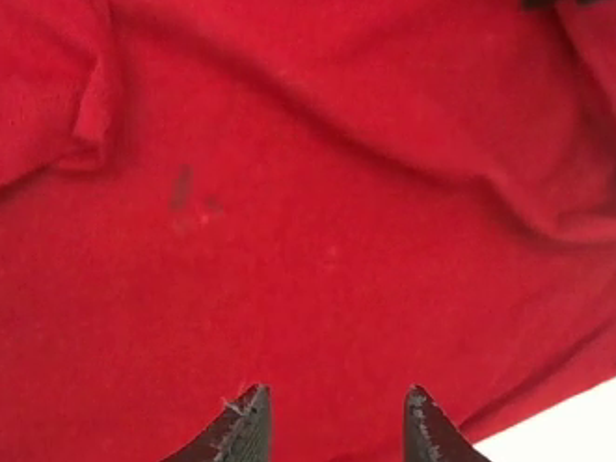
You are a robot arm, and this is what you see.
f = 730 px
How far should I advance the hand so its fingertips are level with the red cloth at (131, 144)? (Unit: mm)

159 mm along the approach axis.

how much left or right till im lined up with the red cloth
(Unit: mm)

Looks like 84 mm left.

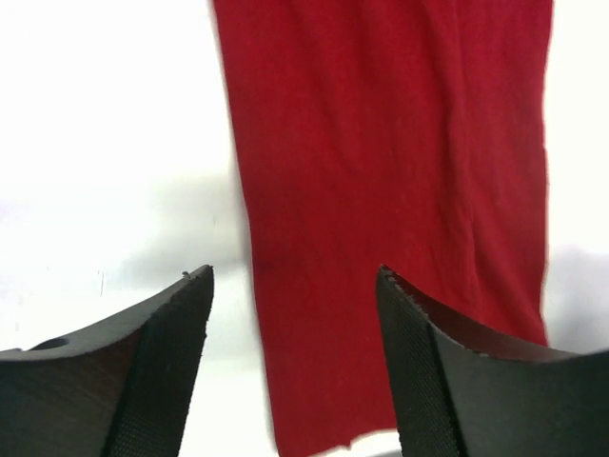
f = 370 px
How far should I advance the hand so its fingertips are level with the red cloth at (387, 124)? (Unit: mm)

117 mm along the approach axis.

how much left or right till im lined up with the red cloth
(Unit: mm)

Looks like 56 mm right.

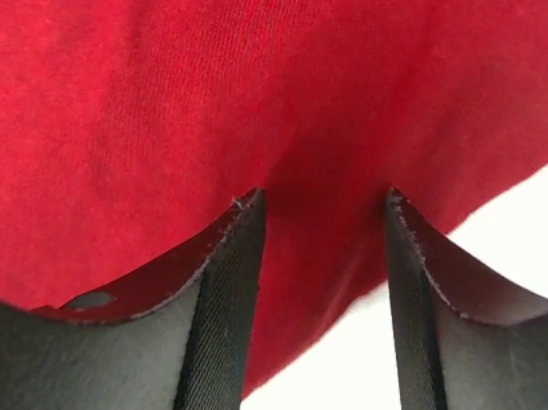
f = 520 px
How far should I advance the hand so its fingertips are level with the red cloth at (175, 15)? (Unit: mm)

34 mm along the approach axis.

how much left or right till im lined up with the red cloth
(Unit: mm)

Looks like 37 mm left.

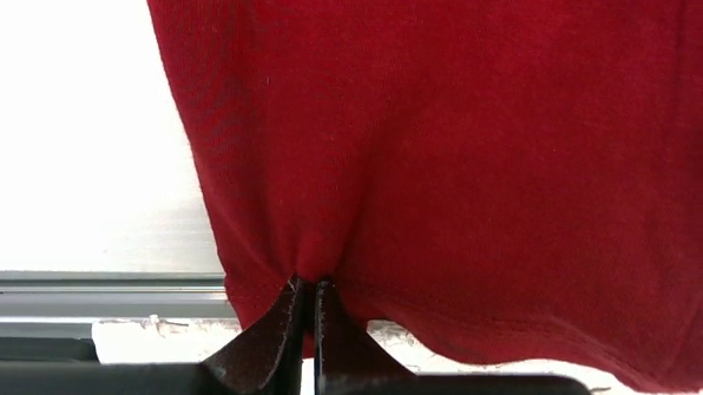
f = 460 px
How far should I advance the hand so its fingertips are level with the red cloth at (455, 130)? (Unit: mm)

21 mm along the approach axis.

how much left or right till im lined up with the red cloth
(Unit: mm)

Looks like 41 mm right.

